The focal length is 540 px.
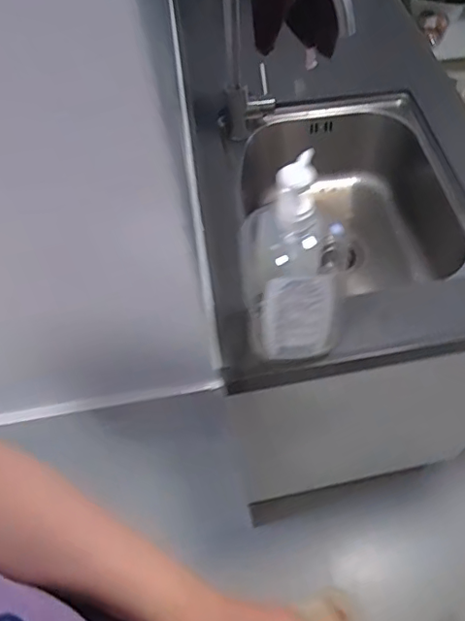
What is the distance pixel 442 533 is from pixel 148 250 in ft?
3.838

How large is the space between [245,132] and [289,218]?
22.61 inches

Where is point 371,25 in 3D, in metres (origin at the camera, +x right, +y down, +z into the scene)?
(0.422, -0.868, 1.541)

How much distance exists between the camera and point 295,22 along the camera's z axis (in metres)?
0.755

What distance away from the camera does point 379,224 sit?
1204mm

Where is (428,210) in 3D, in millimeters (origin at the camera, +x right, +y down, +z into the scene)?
(459, -235, 1209)

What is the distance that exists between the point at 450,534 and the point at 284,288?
1.156m

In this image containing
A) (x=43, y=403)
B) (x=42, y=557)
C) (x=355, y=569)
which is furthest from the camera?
(x=355, y=569)

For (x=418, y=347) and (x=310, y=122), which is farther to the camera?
(x=310, y=122)

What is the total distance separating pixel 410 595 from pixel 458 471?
1.099 ft

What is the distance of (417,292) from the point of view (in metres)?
0.801

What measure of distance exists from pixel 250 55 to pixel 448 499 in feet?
4.020

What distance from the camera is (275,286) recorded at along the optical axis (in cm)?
57.4

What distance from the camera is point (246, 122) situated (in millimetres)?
1022

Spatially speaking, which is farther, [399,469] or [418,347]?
[399,469]

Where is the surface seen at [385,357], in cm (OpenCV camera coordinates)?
(21.5, 6.4, 74.8)

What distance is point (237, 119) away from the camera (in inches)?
39.84

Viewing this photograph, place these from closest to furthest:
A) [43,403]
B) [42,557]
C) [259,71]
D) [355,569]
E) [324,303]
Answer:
1. [42,557]
2. [324,303]
3. [43,403]
4. [259,71]
5. [355,569]

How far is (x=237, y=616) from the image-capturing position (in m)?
0.389

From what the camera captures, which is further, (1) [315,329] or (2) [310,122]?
(2) [310,122]

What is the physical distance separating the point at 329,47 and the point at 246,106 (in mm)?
255

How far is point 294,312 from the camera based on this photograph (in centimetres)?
62.2

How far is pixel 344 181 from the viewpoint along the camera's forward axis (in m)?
1.167
